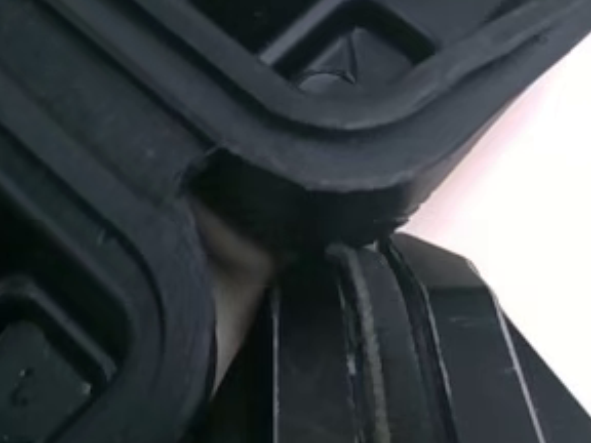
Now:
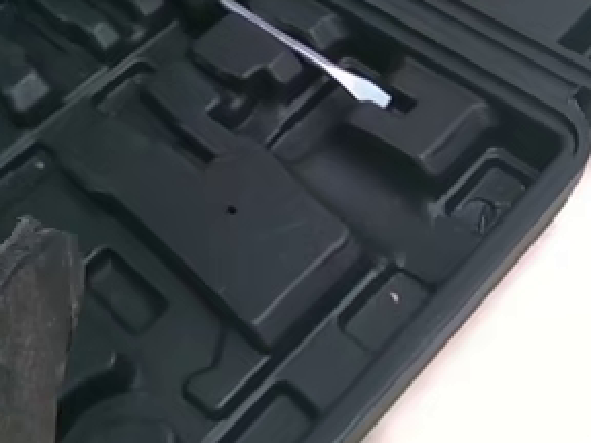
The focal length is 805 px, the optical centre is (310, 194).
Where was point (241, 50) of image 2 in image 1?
out of view
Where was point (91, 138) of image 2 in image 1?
out of view
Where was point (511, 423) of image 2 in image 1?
out of view
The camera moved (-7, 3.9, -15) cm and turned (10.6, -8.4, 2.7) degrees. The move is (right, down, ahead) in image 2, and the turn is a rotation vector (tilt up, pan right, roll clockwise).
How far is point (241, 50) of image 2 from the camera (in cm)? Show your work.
In image 1: out of view, so can't triangulate
Estimated depth ≈ 24.5 cm
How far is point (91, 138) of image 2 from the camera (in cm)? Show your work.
In image 1: out of view, so can't triangulate
Estimated depth ≈ 23.6 cm
